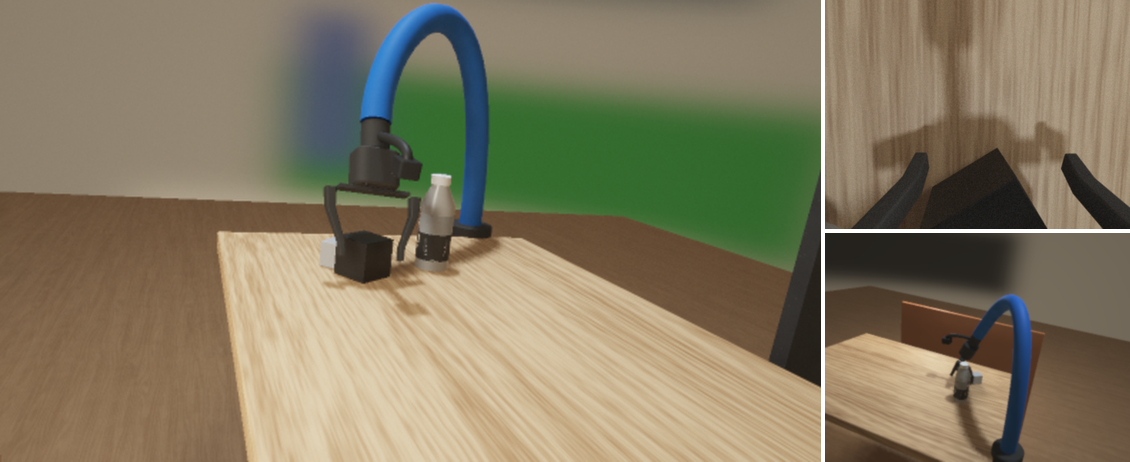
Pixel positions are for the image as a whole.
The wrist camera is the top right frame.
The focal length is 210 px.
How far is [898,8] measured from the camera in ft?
0.468

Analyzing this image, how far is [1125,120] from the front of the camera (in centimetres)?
16.3

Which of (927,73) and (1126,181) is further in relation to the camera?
(1126,181)

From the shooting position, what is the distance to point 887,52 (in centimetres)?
14.5

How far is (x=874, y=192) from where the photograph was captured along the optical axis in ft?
0.506

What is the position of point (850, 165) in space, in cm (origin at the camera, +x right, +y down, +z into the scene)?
(-9.1, 3.7, 15.1)

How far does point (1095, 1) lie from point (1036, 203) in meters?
0.158

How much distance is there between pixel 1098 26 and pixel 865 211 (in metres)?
0.220

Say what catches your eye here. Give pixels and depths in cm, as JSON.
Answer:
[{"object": "block", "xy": [981, 199], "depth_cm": 10.2}]

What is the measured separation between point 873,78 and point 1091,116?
0.537ft

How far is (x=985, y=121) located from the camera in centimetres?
15.5

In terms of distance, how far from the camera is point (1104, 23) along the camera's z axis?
6.09 inches

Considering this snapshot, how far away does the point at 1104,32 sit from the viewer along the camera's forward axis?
0.509ft

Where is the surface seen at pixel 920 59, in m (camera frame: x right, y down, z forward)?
(-0.040, -0.039, 0.147)

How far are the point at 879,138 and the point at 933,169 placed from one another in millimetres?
44

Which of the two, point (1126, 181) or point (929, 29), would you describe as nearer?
point (929, 29)

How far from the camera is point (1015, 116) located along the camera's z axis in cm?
15.6
